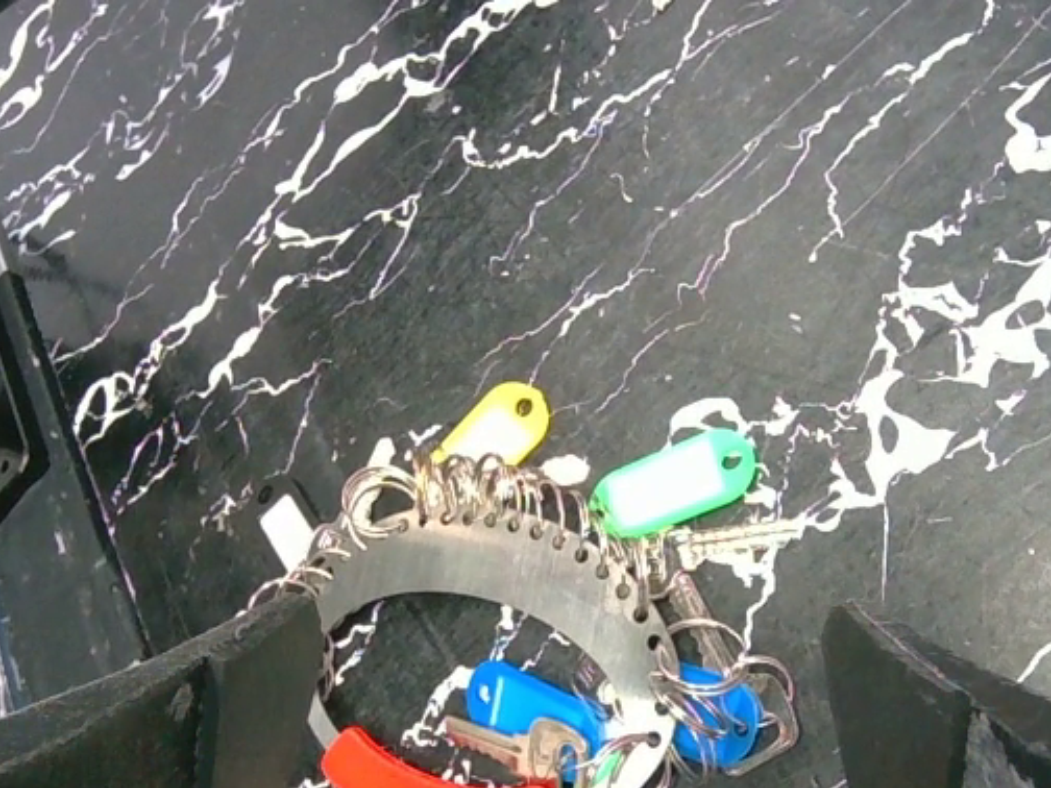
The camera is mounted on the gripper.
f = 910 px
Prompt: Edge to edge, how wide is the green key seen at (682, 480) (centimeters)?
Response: 2.0 cm

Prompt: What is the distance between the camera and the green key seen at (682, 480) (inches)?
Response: 9.6 in

